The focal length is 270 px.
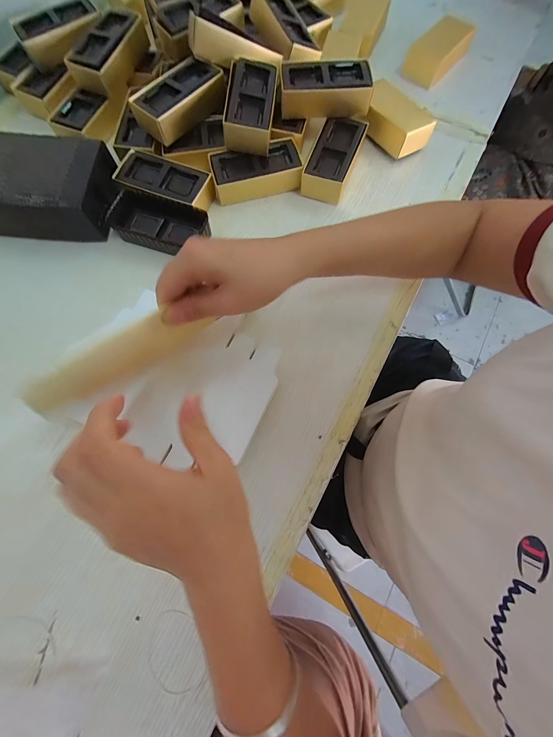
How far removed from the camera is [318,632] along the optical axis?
0.63m

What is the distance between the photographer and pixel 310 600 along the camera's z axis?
0.80 meters

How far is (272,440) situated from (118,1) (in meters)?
0.75

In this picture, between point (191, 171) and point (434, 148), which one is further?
point (434, 148)

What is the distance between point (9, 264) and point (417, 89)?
0.63 meters

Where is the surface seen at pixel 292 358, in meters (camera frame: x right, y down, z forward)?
(0.018, -0.012, 0.304)

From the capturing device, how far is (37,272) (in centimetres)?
33.7

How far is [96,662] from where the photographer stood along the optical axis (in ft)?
0.75

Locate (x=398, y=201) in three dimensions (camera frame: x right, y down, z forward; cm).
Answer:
(17.6, -24.0, 38.3)

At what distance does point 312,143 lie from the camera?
399 millimetres

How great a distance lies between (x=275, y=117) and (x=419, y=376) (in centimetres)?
44.1

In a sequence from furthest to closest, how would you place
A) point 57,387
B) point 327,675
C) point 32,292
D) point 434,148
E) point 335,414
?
point 327,675, point 434,148, point 32,292, point 335,414, point 57,387

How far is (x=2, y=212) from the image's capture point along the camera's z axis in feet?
1.02

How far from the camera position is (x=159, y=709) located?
0.718ft

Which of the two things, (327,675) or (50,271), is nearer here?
(50,271)

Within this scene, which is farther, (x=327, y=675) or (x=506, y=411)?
(x=327, y=675)

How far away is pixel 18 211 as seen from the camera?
307mm

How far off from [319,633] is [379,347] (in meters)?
0.71

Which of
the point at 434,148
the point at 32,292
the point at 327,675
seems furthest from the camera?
the point at 327,675

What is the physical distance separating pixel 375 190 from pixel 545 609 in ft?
1.45

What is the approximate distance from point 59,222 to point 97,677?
1.496ft

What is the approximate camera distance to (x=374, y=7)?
0.47 meters

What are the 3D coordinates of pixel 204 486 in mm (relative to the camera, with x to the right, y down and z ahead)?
(-42, 69, 155)
